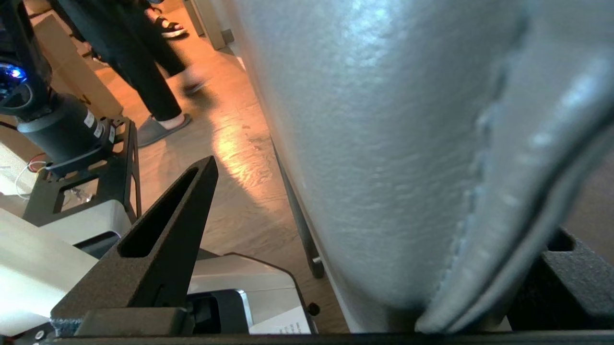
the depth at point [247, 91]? 147 centimeters.
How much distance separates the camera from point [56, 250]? 28 centimeters.
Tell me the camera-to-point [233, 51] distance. 177 centimeters.
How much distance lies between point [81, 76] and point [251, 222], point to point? 111 centimeters.
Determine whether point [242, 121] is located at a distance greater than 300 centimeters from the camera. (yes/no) No.
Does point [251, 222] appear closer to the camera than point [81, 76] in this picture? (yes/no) Yes.
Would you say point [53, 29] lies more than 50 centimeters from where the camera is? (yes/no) Yes.
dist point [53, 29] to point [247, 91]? 82 centimeters.
